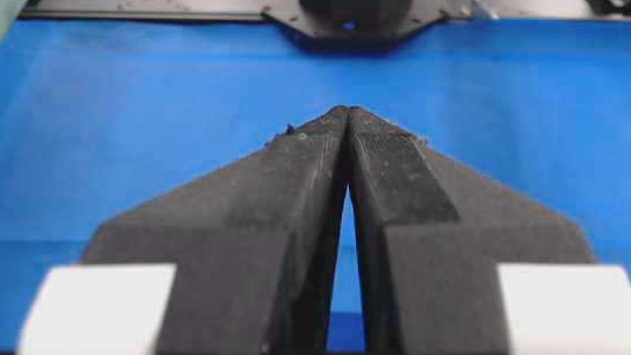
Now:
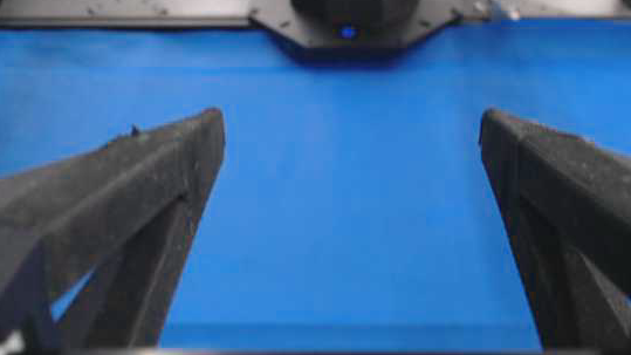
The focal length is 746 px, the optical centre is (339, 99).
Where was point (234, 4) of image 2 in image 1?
[248, 3]
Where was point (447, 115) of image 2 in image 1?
[434, 95]
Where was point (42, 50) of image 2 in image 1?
[80, 37]
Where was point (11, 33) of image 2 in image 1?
[51, 23]
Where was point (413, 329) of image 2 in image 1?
hidden
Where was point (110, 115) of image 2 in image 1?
[141, 89]
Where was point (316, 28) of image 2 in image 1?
[321, 22]
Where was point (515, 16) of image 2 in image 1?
[495, 17]
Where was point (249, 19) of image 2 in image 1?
[262, 15]
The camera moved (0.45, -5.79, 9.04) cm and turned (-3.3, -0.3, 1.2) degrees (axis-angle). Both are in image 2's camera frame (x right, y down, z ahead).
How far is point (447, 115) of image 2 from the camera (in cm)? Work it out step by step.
In image 1: (434, 95)
Lens distortion: small
Without the rotation = (434, 95) rotated by (3.3, 0.3, -1.2) degrees = (438, 50)
Disparity in y = 50 − 115 = -65 px
Pixels from centre = 50 − 99 = -49 px
Depth = (focal length × move down − pixels from centre × move ahead) / disparity = (746 × (-5.79) − (-49) × 9.04) / (-65) = (-4319.34 − (-442.96)) / (-65) = -3876.38 / (-65) = 59.6 cm
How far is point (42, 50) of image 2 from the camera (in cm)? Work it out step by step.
In image 1: (80, 37)
Lens distortion: small
Without the rotation = (80, 37) rotated by (3.3, 0.3, -1.2) degrees = (81, -1)
Disparity in y = -1 − 50 = -51 px
Pixels from centre = -1 − 99 = -100 px
Depth = (focal length × move down − pixels from centre × move ahead) / disparity = (746 × (-5.79) − (-100) × 9.04) / (-51) = (-4319.34 − (-904)) / (-51) = -3415.34 / (-51) = 67.0 cm
